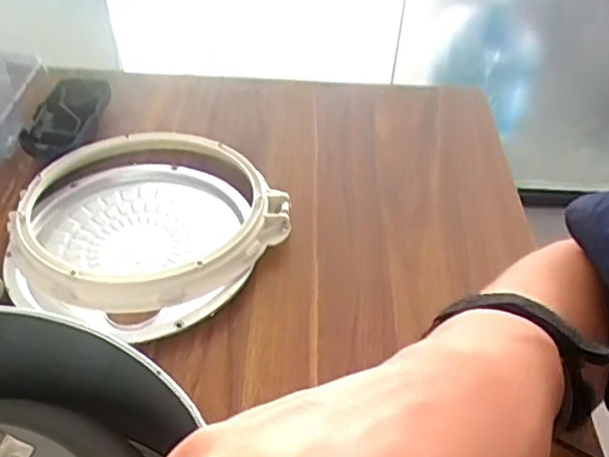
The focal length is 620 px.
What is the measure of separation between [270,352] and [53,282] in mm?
159

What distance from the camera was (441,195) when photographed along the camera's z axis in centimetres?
61.4

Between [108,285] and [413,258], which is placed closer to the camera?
[108,285]

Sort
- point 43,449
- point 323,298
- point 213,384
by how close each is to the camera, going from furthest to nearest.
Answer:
point 323,298
point 213,384
point 43,449

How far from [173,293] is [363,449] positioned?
30.0 centimetres

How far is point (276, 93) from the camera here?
0.69 metres

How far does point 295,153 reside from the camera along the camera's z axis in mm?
596

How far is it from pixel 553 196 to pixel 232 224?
61.01 inches

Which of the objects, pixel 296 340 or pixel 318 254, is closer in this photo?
pixel 296 340

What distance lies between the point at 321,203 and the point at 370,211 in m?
0.04

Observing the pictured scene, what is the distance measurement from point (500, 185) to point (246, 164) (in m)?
0.32

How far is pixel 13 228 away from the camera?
470mm

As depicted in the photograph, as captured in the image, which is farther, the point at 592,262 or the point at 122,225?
the point at 122,225

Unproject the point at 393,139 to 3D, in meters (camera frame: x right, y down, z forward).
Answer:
(0.092, -0.092, 0.635)

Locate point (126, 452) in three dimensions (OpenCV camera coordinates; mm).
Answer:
(-70, 88, 241)

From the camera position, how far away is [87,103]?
599 millimetres

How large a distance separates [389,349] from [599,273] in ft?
0.55

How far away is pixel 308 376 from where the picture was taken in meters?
0.41

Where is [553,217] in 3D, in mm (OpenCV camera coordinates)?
(772, -35, 1909)

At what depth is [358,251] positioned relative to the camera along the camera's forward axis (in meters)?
0.51

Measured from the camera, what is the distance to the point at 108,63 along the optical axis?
153.9 centimetres

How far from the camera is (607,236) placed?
0.30m

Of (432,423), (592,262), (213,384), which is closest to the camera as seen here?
(432,423)
